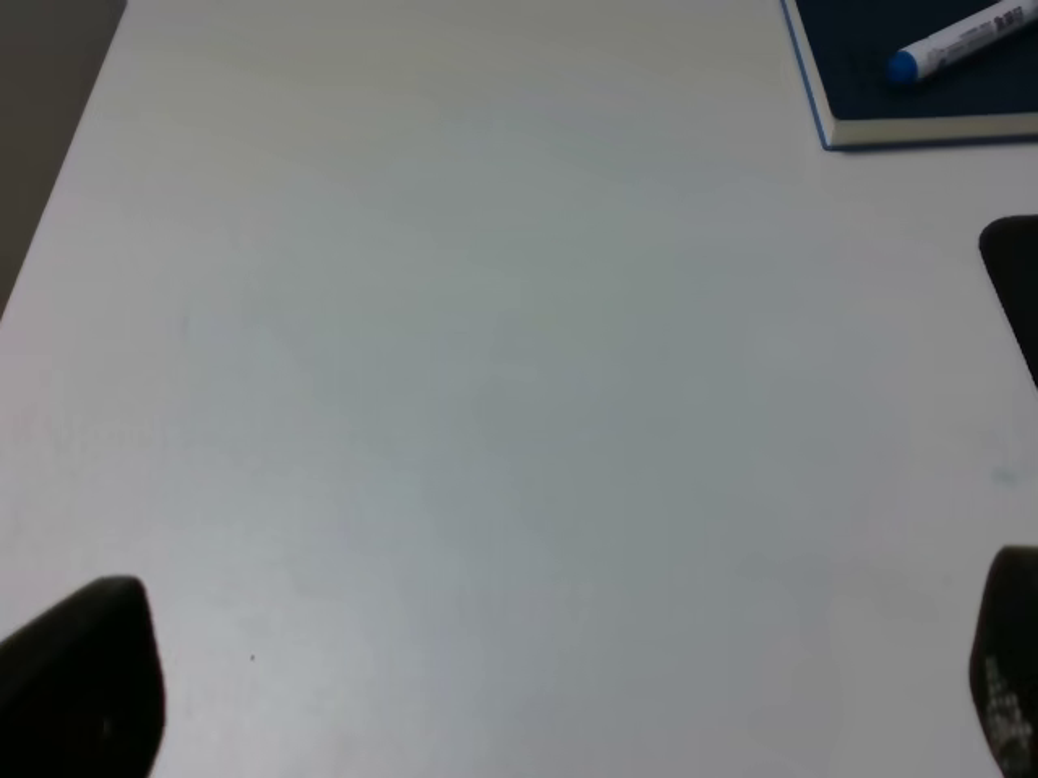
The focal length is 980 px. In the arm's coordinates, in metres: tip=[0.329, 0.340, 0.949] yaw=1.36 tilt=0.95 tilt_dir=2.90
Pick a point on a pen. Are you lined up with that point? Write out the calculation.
Pen: pixel (957, 41)
Where the gripper would land if lowered vertically: below the image
Offset right in the image ≈ 0.206 m
Offset up in the image ≈ 0.341 m
Image right, in the arm's axes = (cos(yaw), sin(yaw)) = (cos(1.36), sin(1.36)) = (0.209, 0.978)
Image up, in the arm's axes = (-sin(yaw), cos(yaw)) = (-0.978, 0.209)
Move = offset right × image right + offset up × image up = 0.206 × (0.209, 0.978) + 0.341 × (-0.978, 0.209) = (-0.290, 0.273) m
New position = tip + move = (0.329, 0.340) + (-0.290, 0.273) = (0.039, 0.613) m
Distance to move = √((-0.290)² + 0.273²) = 0.398 m
Lined up (within 0.02 m)? 0.398 ≥ 0.02, so no
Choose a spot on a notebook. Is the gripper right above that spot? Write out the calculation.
Notebook: pixel (982, 101)
Where the gripper would land if lowered vertically: below the image
Offset right in the image ≈ 0.218 m
Offset up in the image ≈ 0.317 m
Image right, in the arm's axes = (cos(yaw), sin(yaw)) = (cos(1.36), sin(1.36)) = (0.209, 0.978)
Image up, in the arm's axes = (-sin(yaw), cos(yaw)) = (-0.978, 0.209)
Move = offset right × image right + offset up × image up = 0.218 × (0.209, 0.978) + 0.317 × (-0.978, 0.209) = (-0.264, 0.279) m
New position = tip + move = (0.329, 0.340) + (-0.264, 0.279) = (0.065, 0.619) m
Distance to move = √((-0.264)² + 0.279²) = 0.384 m
Lined up (within 0.02 m)? 0.384 ≥ 0.02, so no
